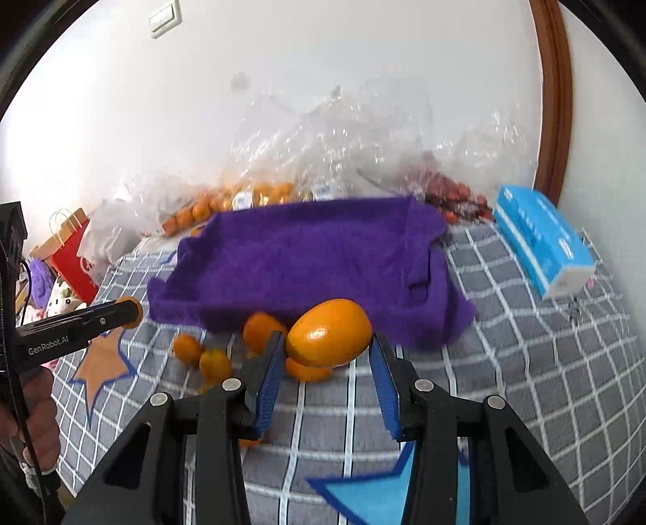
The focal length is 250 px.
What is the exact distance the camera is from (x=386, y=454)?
0.480 ft

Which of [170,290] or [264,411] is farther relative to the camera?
[170,290]

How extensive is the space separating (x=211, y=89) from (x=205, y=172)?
202 millimetres

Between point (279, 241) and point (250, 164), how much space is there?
18.2 cm

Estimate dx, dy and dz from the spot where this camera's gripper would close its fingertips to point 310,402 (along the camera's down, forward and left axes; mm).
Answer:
(70, 61, 16)

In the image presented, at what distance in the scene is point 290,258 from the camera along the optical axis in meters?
0.326

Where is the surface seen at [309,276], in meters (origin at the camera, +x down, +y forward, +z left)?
(0.002, 0.296, 0.021)

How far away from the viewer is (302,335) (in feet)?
0.351

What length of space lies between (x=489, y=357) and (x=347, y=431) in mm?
137

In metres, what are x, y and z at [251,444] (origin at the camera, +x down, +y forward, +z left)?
(0.139, 0.162, 0.063)

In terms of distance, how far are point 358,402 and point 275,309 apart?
0.361 feet

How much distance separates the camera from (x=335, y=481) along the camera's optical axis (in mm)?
134

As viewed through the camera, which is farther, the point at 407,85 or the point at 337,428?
the point at 407,85

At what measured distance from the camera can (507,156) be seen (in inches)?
12.30

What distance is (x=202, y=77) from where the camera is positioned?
1.128 ft

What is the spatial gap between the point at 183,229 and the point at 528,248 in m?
0.603

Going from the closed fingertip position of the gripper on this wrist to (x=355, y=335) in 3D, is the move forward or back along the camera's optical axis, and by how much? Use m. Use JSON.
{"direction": "back", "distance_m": 0.023}

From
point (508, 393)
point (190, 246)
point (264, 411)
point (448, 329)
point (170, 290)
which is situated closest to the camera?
point (264, 411)

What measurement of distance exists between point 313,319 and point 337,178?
11.64 inches

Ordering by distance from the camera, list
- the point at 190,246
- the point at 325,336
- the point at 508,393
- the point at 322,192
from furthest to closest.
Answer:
the point at 322,192 → the point at 190,246 → the point at 508,393 → the point at 325,336

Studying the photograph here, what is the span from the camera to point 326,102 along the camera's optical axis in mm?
380

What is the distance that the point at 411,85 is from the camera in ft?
1.116

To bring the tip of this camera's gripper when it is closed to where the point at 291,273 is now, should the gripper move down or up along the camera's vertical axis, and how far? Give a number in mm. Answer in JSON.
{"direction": "up", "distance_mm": 39}

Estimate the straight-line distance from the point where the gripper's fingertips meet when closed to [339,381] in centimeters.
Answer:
9.1

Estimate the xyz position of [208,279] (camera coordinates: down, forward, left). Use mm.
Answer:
(6, 322, 168)

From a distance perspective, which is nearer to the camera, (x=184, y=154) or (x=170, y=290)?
(x=170, y=290)

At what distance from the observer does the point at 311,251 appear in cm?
32.9
